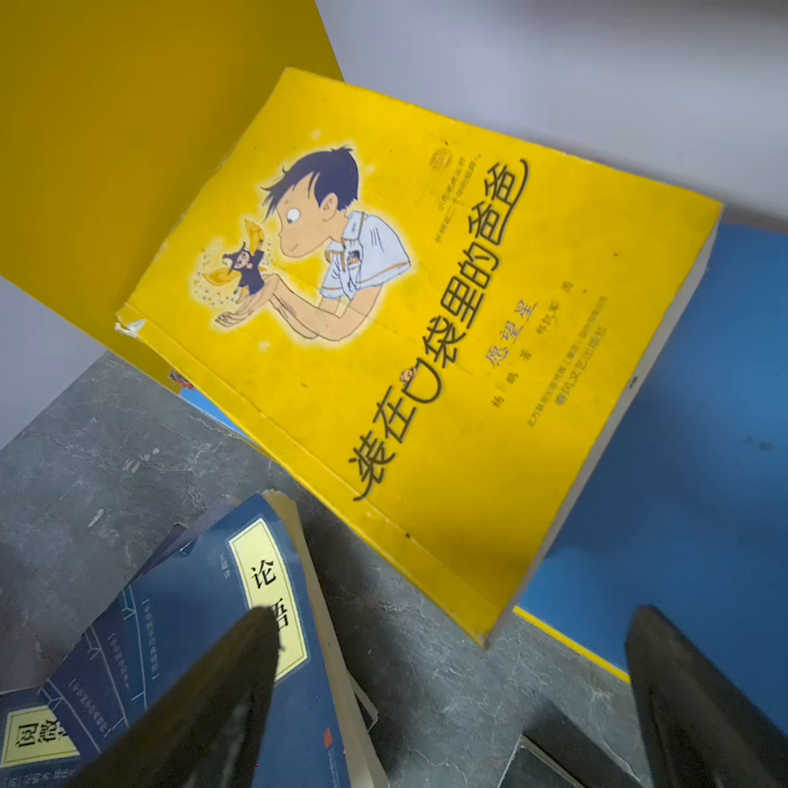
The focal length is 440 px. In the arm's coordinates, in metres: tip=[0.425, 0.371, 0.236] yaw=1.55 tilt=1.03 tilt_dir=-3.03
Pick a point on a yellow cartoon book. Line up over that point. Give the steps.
Yellow cartoon book: pixel (414, 288)
Spot straight below the gripper: (463, 641)
Offset right in the image ≈ -0.012 m
Offset up in the image ≈ 0.104 m
Image right, in the arm's axes = (cos(yaw), sin(yaw)) = (cos(1.55), sin(1.55)) = (0.021, 1.000)
Image up, in the arm's axes = (-sin(yaw), cos(yaw)) = (-1.000, 0.021)
Move = offset right × image right + offset up × image up = -0.012 × (0.021, 1.000) + 0.104 × (-1.000, 0.021) = (-0.104, -0.010) m
New position = tip + move = (0.425, 0.371) + (-0.104, -0.010) = (0.321, 0.361) m
Distance to move = √((-0.104)² + (-0.010)²) = 0.104 m
Lined up before the move (within 0.02 m)? 0.104 ≥ 0.02, so no
